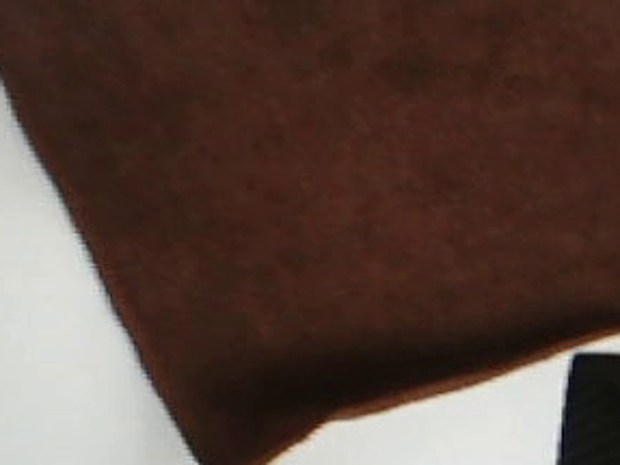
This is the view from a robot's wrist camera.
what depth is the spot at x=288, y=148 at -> around 0.343 meters
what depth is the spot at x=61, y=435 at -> around 0.348 meters
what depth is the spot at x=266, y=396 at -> around 0.353 meters
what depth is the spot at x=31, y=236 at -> around 0.337 meters
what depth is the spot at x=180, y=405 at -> around 0.349 meters
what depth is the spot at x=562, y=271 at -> around 0.361 meters
